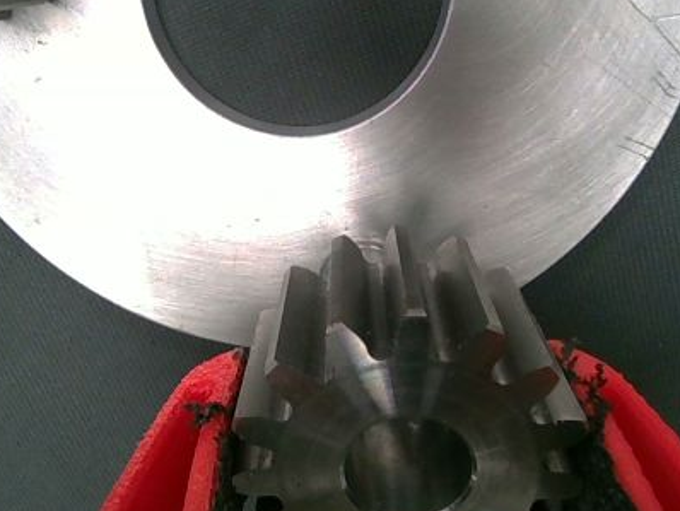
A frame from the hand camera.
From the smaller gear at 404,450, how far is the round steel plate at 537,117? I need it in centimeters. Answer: 6.1cm.
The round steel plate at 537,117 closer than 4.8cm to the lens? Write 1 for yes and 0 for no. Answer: 0
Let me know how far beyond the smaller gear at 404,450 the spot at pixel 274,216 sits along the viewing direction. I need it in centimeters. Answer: 3.5cm.
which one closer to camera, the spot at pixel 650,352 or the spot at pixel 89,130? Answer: The spot at pixel 89,130.
